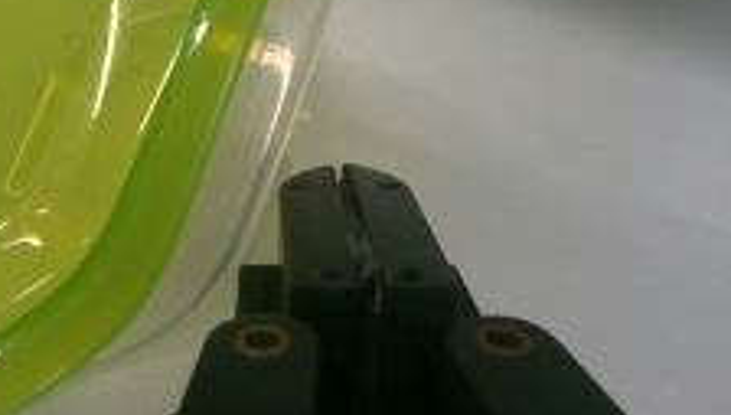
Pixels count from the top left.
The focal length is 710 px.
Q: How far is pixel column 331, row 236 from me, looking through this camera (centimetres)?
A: 9.0cm
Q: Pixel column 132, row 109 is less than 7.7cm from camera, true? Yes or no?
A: No
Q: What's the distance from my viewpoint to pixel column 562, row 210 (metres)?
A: 0.122m
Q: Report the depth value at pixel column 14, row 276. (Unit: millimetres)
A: 136mm
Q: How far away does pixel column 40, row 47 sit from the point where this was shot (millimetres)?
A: 154mm
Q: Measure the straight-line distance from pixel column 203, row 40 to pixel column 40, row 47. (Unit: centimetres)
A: 4.7cm
